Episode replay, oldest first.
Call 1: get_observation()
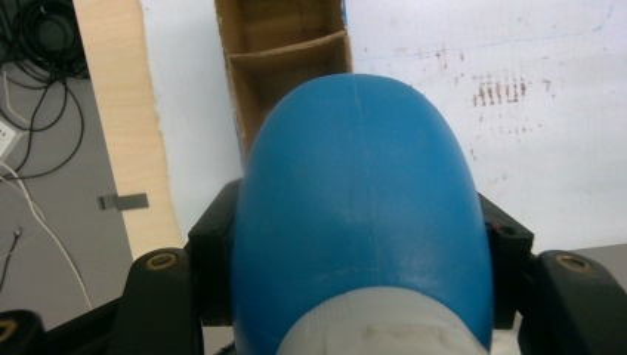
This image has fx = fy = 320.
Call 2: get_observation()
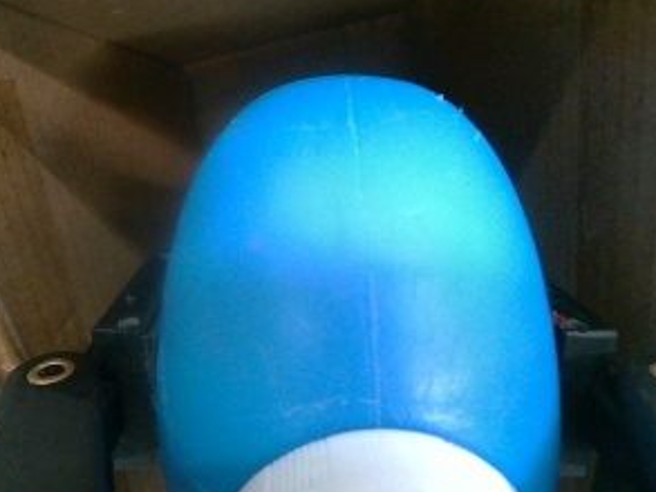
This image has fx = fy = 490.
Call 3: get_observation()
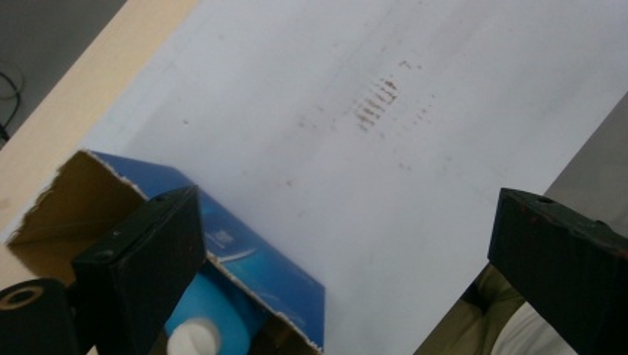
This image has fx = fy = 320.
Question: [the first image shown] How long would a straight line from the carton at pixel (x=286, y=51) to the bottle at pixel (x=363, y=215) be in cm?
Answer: approx 22.4 centimetres

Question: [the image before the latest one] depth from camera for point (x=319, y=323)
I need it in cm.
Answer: That's 6.5 centimetres.

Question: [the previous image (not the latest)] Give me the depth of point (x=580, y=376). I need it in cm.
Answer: The depth is 8.0 centimetres.

